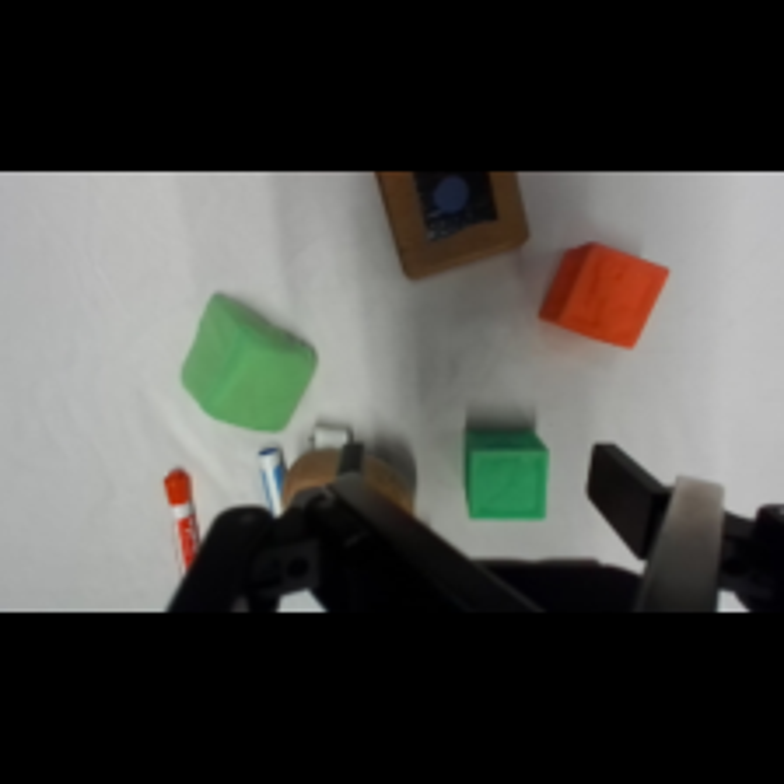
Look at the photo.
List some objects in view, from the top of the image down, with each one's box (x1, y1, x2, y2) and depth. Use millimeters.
brown wooden box: [378, 172, 528, 280], 284 mm
red cube: [539, 245, 668, 350], 276 mm
green cube: [182, 294, 318, 430], 311 mm
small white object: [312, 427, 354, 452], 337 mm
green cube: [466, 430, 550, 522], 305 mm
blue marker: [259, 448, 287, 518], 355 mm
brown cylindrical object: [284, 448, 413, 514], 306 mm
red marker: [164, 469, 200, 574], 369 mm

